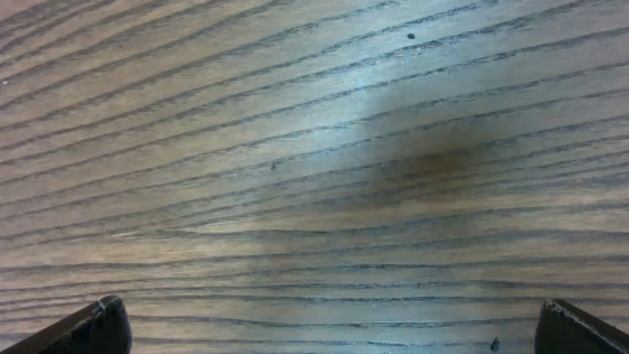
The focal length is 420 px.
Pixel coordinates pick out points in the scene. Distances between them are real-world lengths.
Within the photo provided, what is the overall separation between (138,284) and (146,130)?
0.06 metres

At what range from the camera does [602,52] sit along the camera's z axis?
0.13 meters

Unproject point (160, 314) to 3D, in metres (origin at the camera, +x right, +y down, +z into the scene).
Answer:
(-0.062, 0.056, 0.174)

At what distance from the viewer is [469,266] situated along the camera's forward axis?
0.474 ft

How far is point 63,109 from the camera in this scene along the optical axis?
17.1cm

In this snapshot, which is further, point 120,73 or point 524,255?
point 120,73

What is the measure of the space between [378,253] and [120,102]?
11.4 centimetres

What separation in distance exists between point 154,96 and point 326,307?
0.10 meters

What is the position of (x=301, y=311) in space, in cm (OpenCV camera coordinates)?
(-0.5, 5.1, 16.1)

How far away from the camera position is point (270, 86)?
5.95 inches

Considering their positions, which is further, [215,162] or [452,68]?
[215,162]

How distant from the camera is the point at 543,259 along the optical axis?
139mm

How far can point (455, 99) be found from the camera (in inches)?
5.42

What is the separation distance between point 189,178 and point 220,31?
56 millimetres

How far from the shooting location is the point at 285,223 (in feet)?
0.52

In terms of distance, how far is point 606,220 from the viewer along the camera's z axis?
0.13m

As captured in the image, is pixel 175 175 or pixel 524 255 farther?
pixel 175 175

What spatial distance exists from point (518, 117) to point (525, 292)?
0.194 feet

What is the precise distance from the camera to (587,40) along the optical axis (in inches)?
4.97

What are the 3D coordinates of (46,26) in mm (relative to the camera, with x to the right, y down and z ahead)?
(-106, -59, 168)

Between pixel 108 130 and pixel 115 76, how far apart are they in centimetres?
2.2
